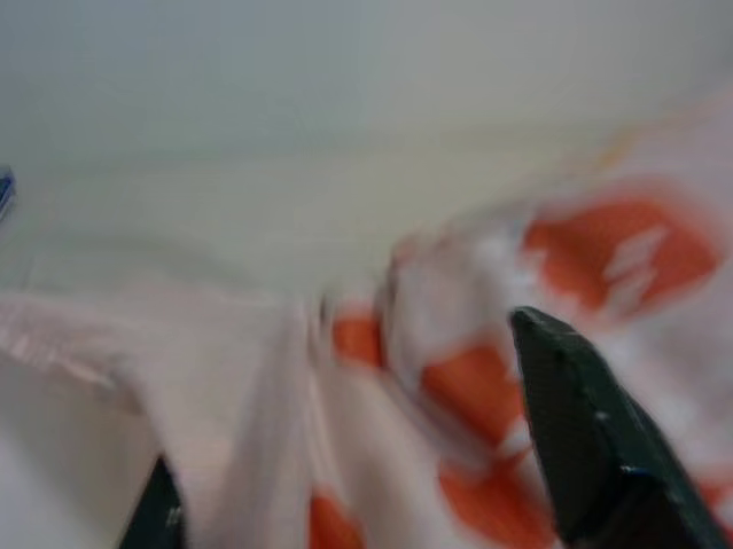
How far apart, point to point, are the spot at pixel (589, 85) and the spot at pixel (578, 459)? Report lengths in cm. 95.3 cm
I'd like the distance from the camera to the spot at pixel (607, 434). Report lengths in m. 0.071 m
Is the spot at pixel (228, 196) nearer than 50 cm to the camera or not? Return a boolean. False
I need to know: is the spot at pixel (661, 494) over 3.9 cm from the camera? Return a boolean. True
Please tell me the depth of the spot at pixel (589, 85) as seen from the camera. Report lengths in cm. 86.3 cm
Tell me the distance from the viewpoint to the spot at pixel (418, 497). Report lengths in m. 0.162 m
